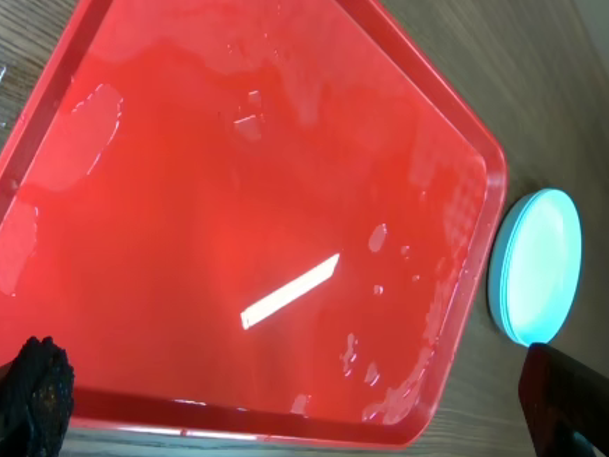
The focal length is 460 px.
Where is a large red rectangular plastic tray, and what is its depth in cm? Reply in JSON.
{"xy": [196, 178], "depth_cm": 25.4}
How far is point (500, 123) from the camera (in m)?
0.465
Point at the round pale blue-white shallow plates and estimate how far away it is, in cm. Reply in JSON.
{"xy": [538, 266], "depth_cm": 54.9}
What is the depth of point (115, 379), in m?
0.239
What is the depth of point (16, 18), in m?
0.194
